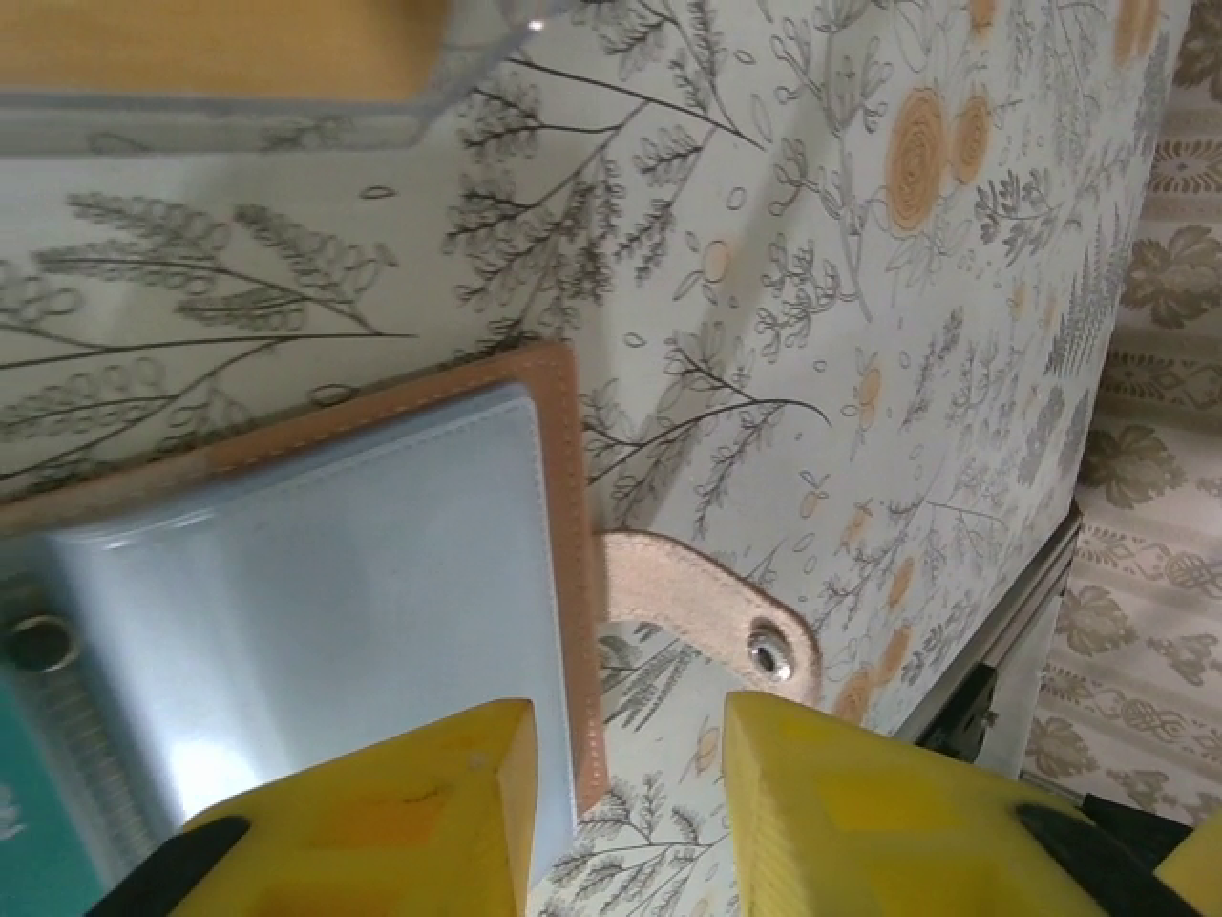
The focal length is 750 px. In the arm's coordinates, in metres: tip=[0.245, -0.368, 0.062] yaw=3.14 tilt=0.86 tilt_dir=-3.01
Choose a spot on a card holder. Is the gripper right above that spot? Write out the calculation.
Card holder: pixel (344, 554)
Going straight down, the gripper lands at: (458, 631)
Offset right in the image ≈ -0.016 m
Offset up in the image ≈ 0.020 m
Image right, in the arm's axes = (cos(yaw), sin(yaw)) = (cos(3.14), sin(3.14)) = (-1.000, 0.002)
Image up, in the arm's axes = (-sin(yaw), cos(yaw)) = (-0.002, -1.000)
Move = offset right × image right + offset up × image up = -0.016 × (-1.000, 0.002) + 0.020 × (-0.002, -1.000) = (0.016, -0.020) m
Goal = tip + move = (0.245, -0.368) + (0.016, -0.020) = (0.261, -0.388) m
Length of the move = √(0.016² + (-0.020)²) = 0.026 m
Lined up (within 0.02 m)? 0.026 ≥ 0.02, so no
